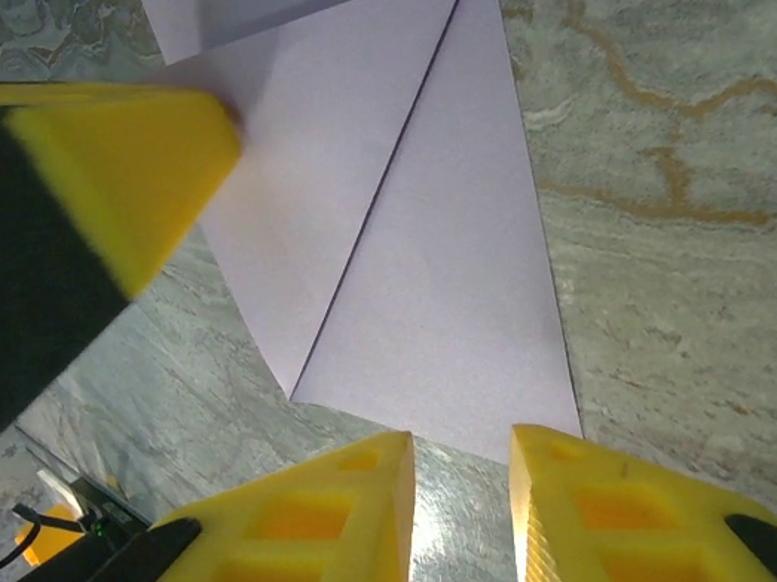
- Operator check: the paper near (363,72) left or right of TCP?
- Left
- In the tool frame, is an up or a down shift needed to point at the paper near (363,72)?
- Up
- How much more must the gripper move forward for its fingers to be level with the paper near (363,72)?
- 4.3 centimeters
